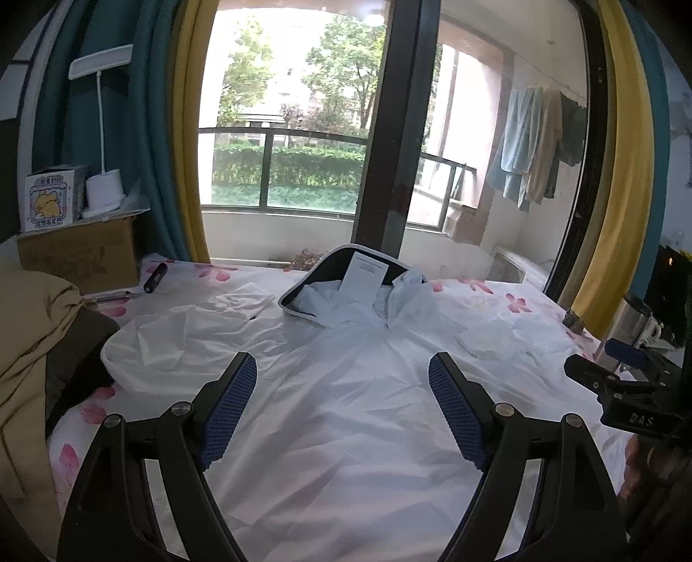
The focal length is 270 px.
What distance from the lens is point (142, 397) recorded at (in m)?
0.210

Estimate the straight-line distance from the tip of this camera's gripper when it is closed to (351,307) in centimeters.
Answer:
27.1

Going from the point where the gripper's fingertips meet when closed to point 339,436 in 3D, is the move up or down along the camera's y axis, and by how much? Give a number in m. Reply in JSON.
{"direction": "down", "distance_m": 0.116}

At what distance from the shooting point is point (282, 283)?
1.627ft

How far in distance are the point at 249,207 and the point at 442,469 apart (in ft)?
6.407

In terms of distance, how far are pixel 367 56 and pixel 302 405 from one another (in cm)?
222.1

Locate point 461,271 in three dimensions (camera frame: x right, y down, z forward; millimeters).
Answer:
(1055, -100, 2205)

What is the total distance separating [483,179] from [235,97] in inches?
79.49

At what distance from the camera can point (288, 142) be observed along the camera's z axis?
66.22 inches

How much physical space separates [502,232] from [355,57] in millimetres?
1904

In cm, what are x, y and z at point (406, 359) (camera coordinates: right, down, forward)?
(8.6, 10.4, 34.2)

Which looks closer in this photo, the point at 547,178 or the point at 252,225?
the point at 547,178

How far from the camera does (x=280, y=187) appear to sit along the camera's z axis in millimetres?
1821

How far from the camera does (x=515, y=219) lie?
1.974 m

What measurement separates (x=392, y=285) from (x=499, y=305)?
0.284 m

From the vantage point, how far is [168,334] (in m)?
0.283

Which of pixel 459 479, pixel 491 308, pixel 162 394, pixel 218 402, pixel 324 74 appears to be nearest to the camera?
pixel 218 402

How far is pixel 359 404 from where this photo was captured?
0.268 meters

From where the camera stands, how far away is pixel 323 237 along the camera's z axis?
1908mm

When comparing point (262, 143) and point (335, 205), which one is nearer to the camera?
point (262, 143)

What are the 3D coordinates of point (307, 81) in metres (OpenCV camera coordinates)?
(-0.257, -1.465, 1.531)

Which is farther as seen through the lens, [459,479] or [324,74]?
[324,74]

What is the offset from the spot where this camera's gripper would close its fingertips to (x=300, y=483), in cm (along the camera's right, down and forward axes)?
(-3.6, 13.8, 4.8)

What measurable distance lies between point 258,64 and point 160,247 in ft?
5.826

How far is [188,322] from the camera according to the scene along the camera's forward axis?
336 mm

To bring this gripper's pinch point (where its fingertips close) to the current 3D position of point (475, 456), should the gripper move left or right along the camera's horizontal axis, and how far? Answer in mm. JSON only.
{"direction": "right", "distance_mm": 42}

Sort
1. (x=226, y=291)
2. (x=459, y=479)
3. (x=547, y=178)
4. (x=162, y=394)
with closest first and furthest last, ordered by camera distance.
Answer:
(x=459, y=479) → (x=162, y=394) → (x=226, y=291) → (x=547, y=178)
